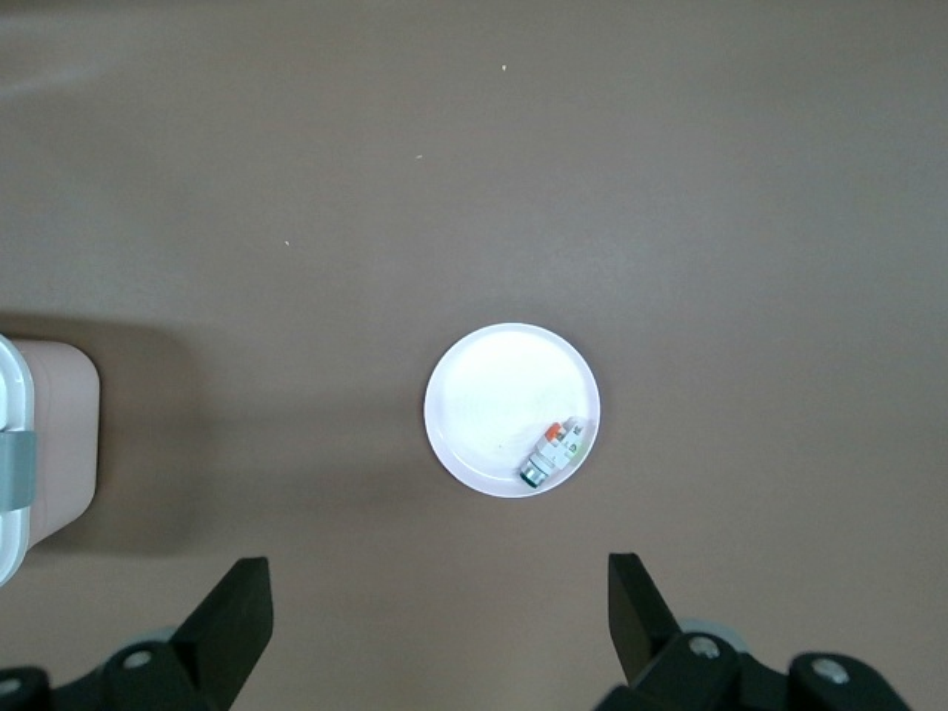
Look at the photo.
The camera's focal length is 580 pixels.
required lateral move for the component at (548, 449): right
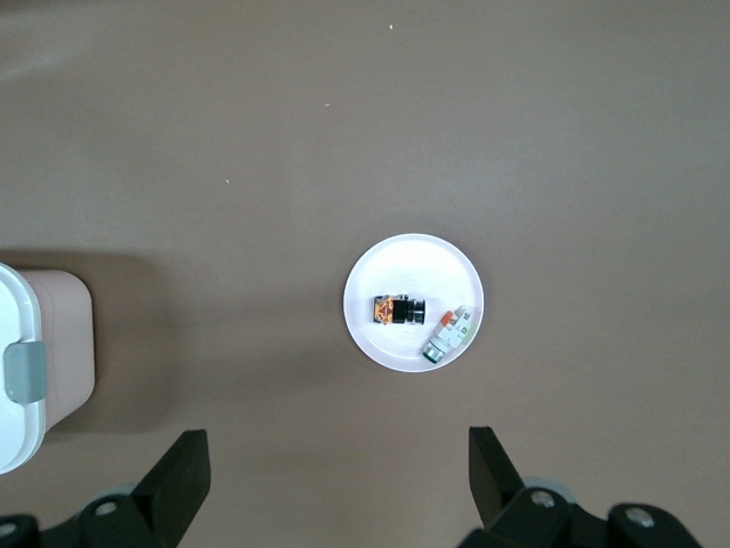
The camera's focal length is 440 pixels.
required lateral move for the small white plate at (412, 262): right
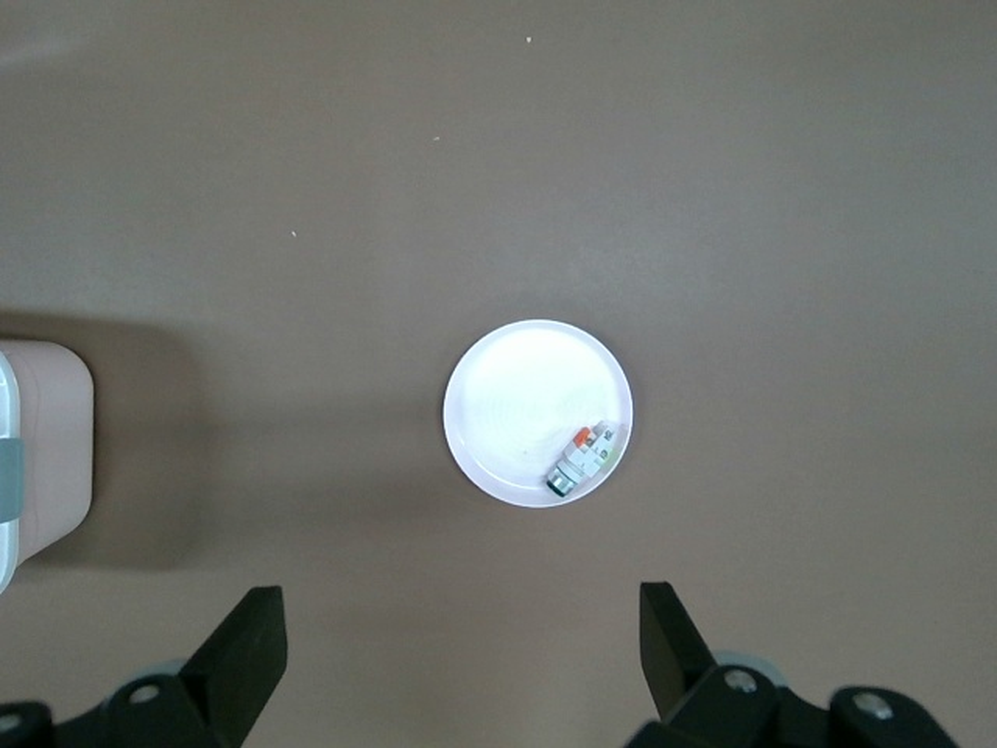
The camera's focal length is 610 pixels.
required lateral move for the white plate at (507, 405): right
